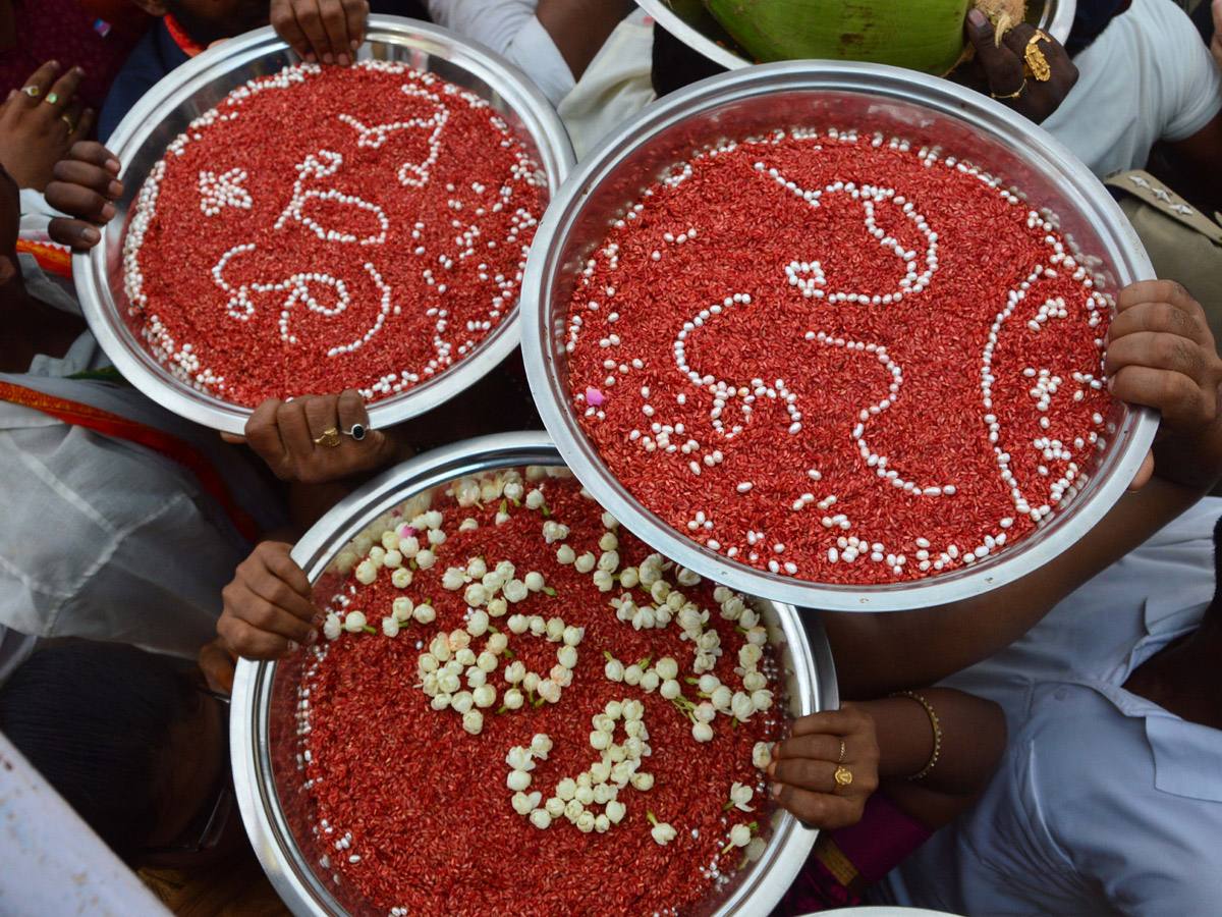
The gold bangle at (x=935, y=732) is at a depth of 26 inches.
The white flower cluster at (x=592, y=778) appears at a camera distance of 24 inches.
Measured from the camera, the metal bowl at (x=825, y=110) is 25 inches away.
